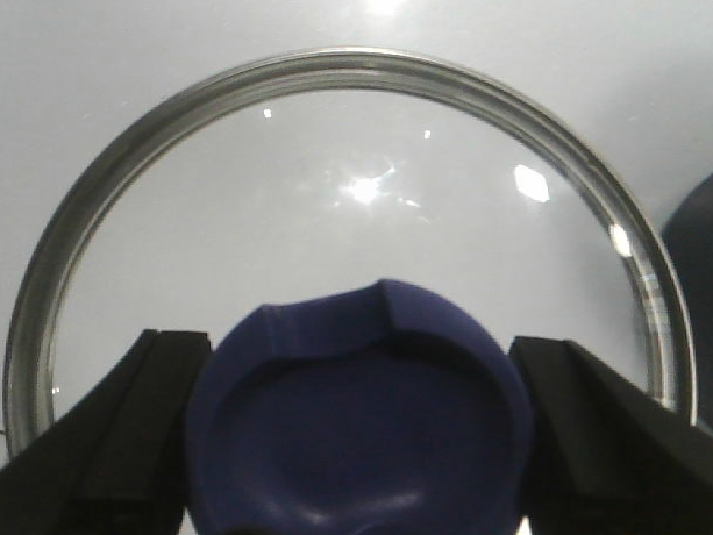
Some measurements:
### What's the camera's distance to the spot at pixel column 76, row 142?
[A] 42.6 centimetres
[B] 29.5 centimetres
[B]

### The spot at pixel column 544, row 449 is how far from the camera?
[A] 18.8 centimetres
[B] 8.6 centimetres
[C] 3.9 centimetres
[B]

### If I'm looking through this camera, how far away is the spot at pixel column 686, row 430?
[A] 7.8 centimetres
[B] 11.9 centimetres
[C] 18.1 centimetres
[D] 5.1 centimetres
[A]

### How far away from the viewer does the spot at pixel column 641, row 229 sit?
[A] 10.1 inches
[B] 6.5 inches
[B]

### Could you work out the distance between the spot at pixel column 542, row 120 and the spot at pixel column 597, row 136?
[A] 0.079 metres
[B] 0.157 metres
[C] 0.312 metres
[B]

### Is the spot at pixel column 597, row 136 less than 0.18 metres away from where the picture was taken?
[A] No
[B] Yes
[A]

